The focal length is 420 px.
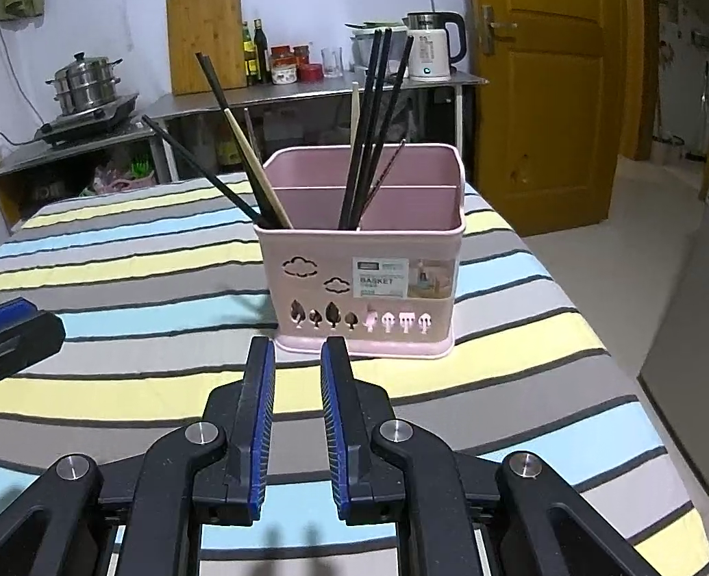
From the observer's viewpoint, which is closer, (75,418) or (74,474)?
(74,474)

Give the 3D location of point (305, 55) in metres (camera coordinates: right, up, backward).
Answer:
(-0.172, 0.917, -1.486)

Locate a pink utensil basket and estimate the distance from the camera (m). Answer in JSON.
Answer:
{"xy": [365, 278], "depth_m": 0.292}

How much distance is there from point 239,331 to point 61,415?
17.3cm

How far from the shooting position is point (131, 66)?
1.38 m

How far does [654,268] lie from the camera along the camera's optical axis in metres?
1.55

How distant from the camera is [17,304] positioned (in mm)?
140

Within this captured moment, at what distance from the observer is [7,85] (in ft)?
3.62

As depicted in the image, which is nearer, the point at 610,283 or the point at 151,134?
the point at 151,134

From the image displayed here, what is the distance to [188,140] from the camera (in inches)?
56.87

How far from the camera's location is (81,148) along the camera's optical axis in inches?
43.08

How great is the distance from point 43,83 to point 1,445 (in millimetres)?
1775

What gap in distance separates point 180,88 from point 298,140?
533 millimetres

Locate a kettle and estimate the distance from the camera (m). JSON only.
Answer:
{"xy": [433, 48], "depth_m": 1.180}

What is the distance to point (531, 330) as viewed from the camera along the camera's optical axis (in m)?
0.33

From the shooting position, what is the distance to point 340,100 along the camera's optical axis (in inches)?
63.82

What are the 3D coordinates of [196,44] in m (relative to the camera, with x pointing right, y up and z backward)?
(-0.595, 0.945, -1.356)

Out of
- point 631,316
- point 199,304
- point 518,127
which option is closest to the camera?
point 199,304

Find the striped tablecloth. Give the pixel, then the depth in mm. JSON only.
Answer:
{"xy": [132, 264], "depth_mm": 453}

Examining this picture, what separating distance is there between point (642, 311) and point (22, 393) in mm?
1759
